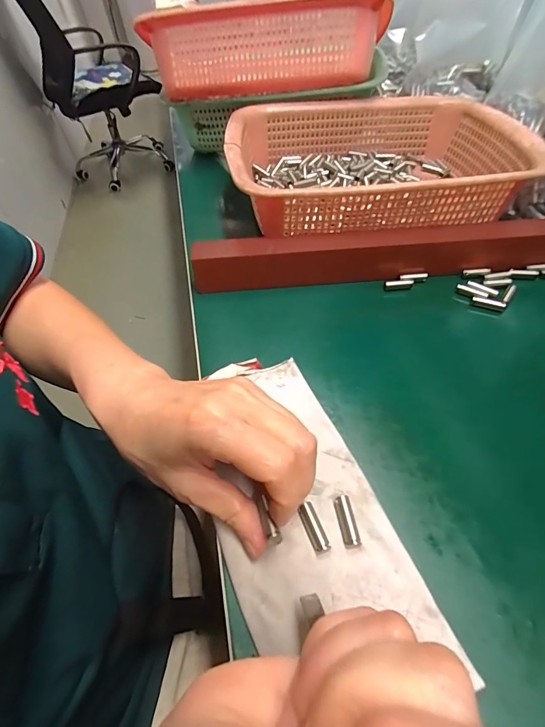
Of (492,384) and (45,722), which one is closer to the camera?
(45,722)

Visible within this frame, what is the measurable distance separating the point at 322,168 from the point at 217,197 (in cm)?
17.7

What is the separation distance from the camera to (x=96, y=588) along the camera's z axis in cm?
22.9

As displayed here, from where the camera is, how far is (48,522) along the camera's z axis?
0.643 feet

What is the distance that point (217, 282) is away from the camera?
31.4cm

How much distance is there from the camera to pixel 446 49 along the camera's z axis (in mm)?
416

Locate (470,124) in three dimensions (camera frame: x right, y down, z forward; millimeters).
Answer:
(230, -277, 400)

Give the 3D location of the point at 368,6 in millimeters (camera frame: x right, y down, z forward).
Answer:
(102, -375, 356)

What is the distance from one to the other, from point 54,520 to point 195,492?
8.5 centimetres

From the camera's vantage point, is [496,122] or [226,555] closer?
[226,555]

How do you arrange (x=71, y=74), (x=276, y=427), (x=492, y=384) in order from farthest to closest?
1. (x=71, y=74)
2. (x=492, y=384)
3. (x=276, y=427)

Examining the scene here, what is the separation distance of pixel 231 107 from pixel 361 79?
0.523 feet

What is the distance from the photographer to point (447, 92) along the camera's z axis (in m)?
0.427

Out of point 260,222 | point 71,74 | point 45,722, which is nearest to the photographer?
point 45,722

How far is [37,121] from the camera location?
1.976 m

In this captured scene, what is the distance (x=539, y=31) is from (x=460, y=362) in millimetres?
373

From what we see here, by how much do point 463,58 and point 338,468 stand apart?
52.0cm

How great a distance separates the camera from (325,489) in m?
0.212

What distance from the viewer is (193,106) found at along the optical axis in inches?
17.35

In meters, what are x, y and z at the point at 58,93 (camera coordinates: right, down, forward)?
(-1.089, -1.383, 1.758)

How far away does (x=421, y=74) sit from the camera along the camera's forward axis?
44.3 cm

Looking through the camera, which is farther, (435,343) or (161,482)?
(435,343)

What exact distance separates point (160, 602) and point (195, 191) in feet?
1.618
